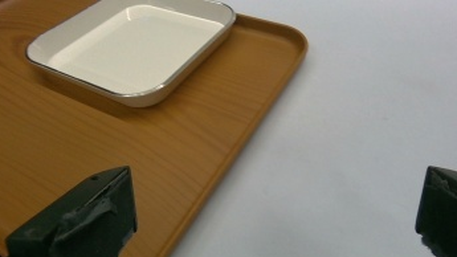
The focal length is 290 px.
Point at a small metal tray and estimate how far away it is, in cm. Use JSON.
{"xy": [127, 48], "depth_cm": 27.8}
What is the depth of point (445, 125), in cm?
20.9
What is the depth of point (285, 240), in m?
0.164
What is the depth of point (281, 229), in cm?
16.8
